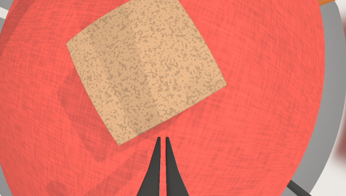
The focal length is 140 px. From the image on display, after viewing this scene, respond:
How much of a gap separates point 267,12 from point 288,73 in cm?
8.9

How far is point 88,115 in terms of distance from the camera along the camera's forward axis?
123mm

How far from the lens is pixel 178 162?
0.14 m

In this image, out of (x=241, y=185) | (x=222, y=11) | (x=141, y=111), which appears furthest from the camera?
(x=241, y=185)

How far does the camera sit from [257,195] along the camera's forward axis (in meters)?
0.17

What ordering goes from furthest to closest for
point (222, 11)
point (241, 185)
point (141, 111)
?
1. point (241, 185)
2. point (222, 11)
3. point (141, 111)

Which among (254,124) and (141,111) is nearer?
(141,111)

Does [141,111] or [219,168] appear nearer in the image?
[141,111]

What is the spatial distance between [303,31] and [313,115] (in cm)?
15.5

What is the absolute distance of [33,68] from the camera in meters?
0.11

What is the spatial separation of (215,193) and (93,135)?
17.2 cm

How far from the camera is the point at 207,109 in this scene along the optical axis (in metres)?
0.14

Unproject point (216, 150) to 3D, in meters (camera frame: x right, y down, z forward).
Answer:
(0.049, 0.059, 0.142)

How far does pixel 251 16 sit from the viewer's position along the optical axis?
130 mm

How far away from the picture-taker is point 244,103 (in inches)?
5.50

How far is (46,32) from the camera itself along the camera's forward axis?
105 millimetres

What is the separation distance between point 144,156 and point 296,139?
243 mm

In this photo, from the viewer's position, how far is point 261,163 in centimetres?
15.5

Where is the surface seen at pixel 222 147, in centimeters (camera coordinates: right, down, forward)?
(5.7, 5.7, 14.3)

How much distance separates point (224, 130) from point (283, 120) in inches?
4.11

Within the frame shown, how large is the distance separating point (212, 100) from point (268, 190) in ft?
0.72

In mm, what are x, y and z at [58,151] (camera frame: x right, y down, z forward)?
(-145, 68, 123)
